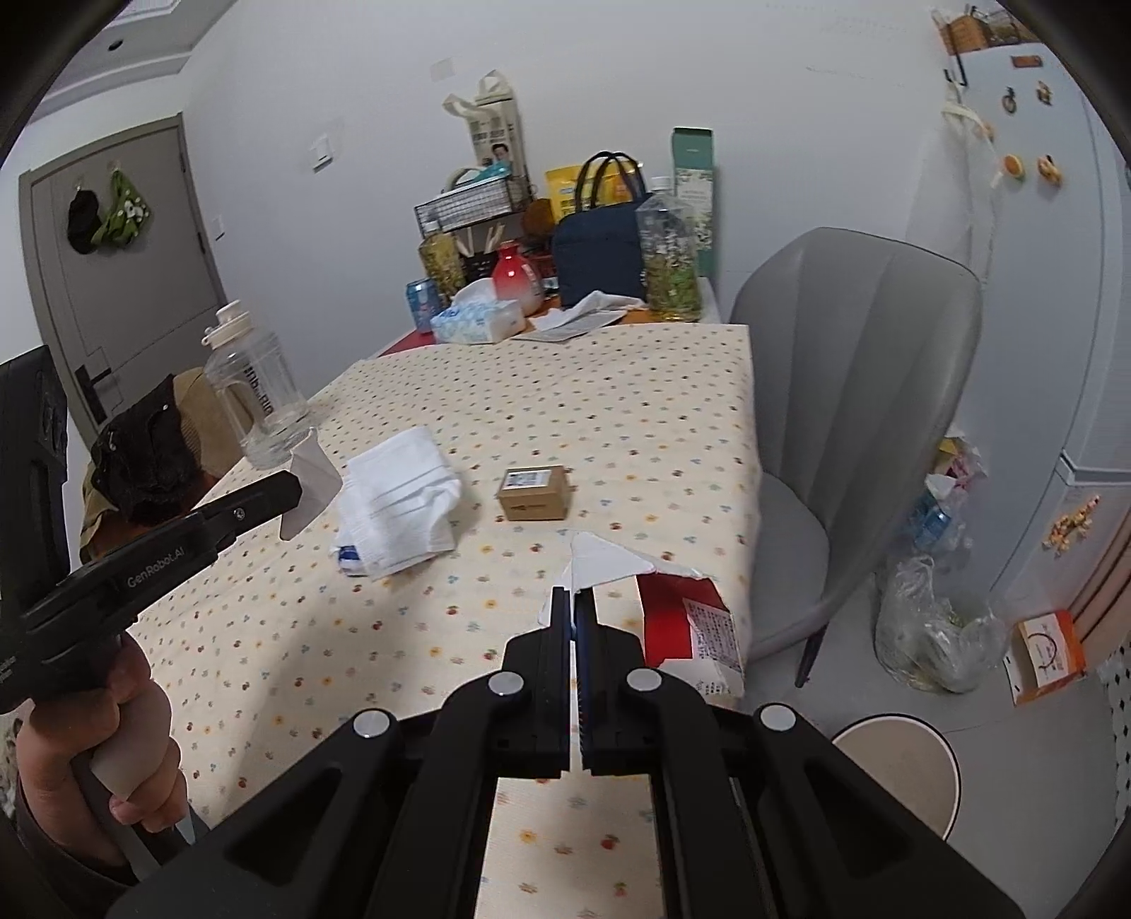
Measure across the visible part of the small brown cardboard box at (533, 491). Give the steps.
True size ~ 3.9 cm
Edge pixels: (533, 467), (533, 520)
Size in the image = 520 - 467 = 53 px
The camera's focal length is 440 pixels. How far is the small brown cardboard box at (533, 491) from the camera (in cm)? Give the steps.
Distance = focal length * true size / size in the image = 440 * 3.9 / 53 = 32.4 cm
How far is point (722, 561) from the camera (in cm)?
26.5
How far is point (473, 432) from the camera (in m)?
0.448
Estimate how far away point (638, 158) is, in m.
0.795
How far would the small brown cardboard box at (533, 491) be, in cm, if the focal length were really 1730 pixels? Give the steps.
Distance = focal length * true size / size in the image = 1730 * 3.9 / 53 = 127.3 cm
